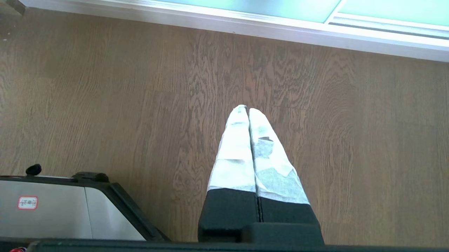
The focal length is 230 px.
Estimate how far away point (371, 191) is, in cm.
68.3
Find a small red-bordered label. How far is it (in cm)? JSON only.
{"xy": [28, 201], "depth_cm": 38.8}
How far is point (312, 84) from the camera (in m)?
0.722
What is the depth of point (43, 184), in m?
0.393
